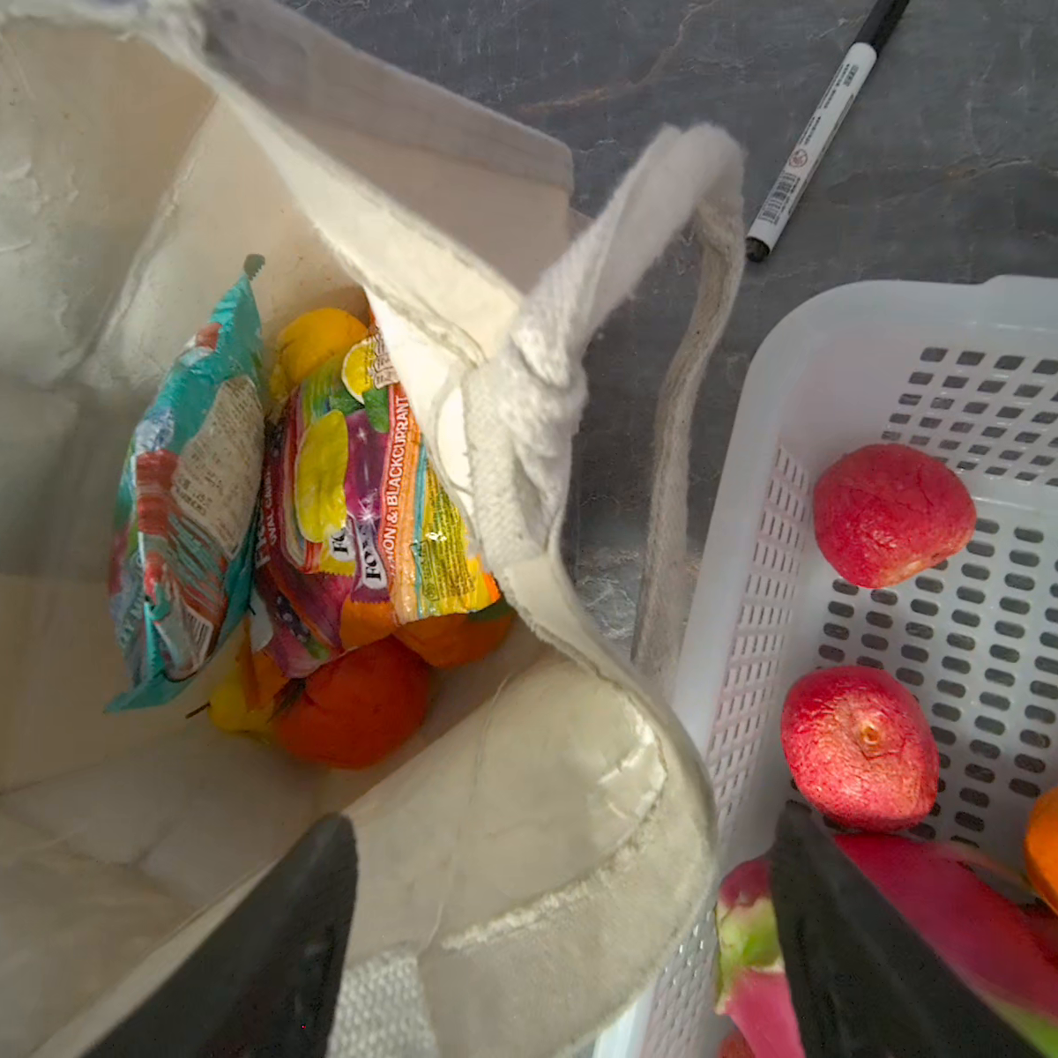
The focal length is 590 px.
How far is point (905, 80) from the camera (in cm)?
28.6
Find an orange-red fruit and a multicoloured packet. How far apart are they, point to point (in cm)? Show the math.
Orange-red fruit: pixel (890, 504), depth: about 21.7 cm
Multicoloured packet: pixel (179, 578), depth: about 19.7 cm
Offset in the image plane: about 24.9 cm
Depth offset = 21.7 - 19.7 = 2.0 cm
Straight-line distance = sqrt(offset in the image plane^2 + depth offset^2) = sqrt(24.9^2 + 2.0^2) = 25.0 cm
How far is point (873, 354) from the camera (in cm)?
19.6
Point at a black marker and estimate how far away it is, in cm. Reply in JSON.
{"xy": [808, 148], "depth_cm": 28.6}
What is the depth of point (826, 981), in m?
0.075
